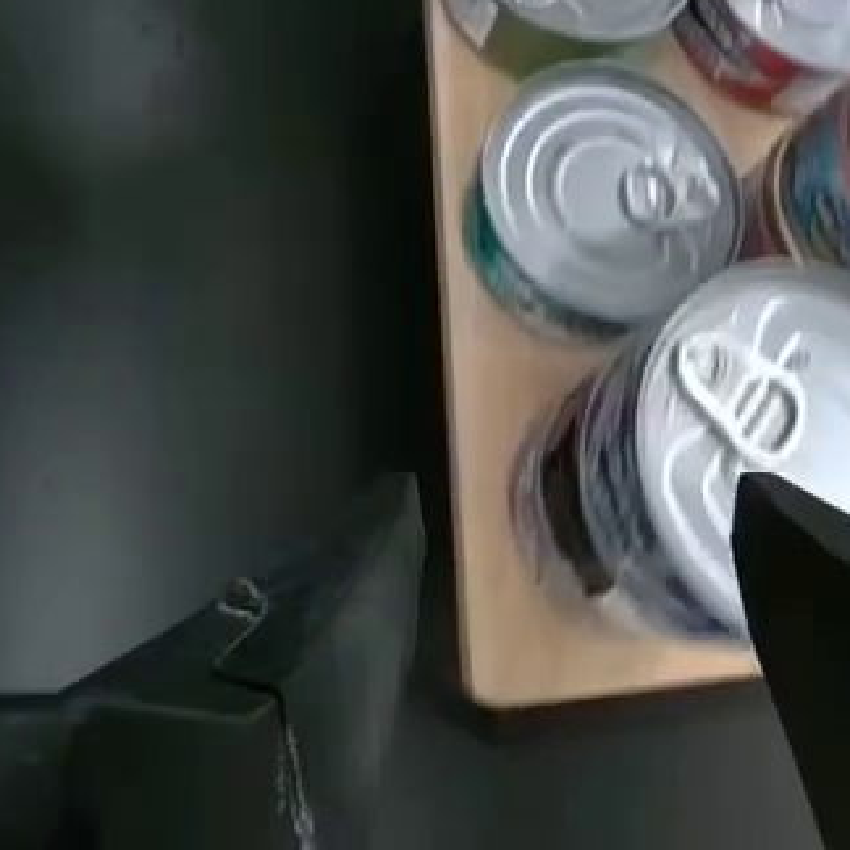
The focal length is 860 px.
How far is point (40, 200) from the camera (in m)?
0.384
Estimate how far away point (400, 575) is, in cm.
9.0
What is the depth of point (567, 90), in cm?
26.4
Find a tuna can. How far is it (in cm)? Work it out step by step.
Position in the image: (604, 195)
Endpoints: (486, 286), (697, 117)
Span in the image = √((697 − 486)² + (286 − 117)²) = 270 px
True span ≈ 8.8 cm
Distance from the camera = focal length × true span ÷ span in the image = 860 × 8.8 ÷ 270 = 28.0 cm
